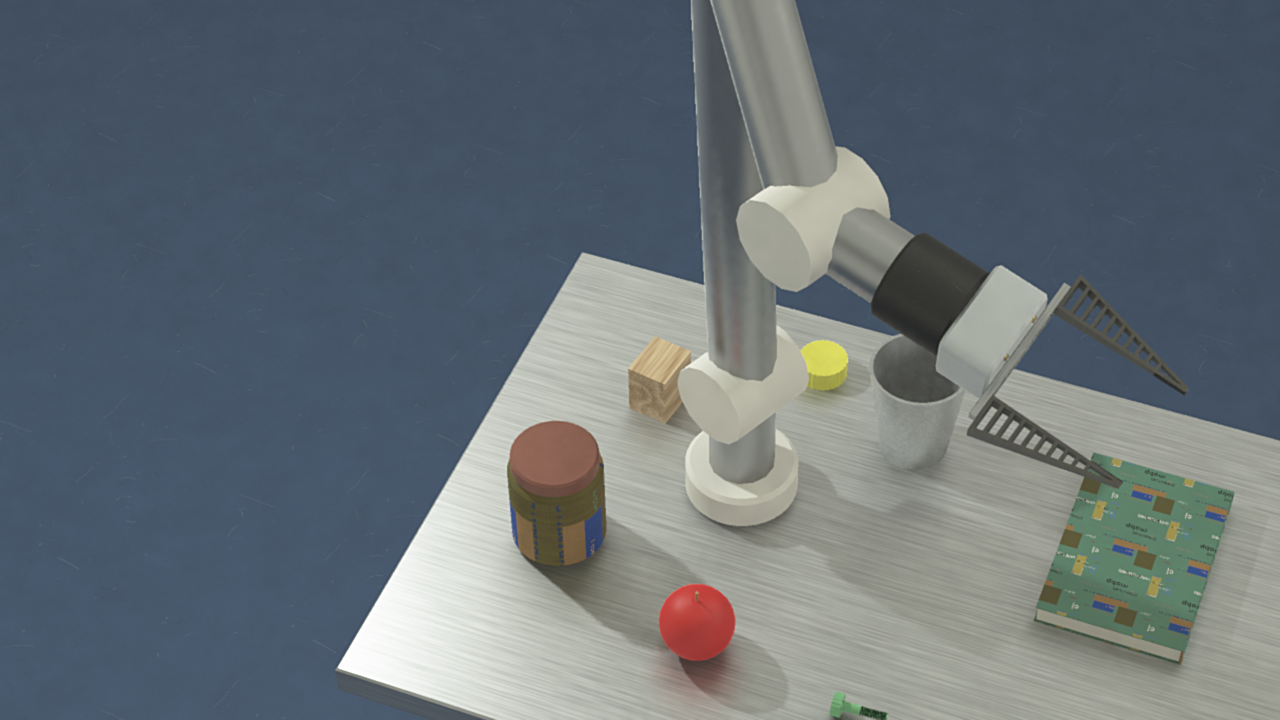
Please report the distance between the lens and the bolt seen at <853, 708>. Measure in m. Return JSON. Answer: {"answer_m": 2.00}
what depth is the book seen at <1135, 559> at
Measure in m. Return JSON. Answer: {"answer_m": 2.09}
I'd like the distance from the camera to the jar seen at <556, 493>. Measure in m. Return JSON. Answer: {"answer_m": 2.05}
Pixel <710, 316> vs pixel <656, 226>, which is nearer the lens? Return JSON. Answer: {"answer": "pixel <710, 316>"}
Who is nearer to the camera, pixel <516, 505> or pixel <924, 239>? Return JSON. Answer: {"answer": "pixel <924, 239>"}
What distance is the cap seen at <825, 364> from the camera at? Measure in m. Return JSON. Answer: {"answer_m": 2.25}
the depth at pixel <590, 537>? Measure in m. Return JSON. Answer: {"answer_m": 2.10}
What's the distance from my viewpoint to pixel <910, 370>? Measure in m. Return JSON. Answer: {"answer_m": 2.19}
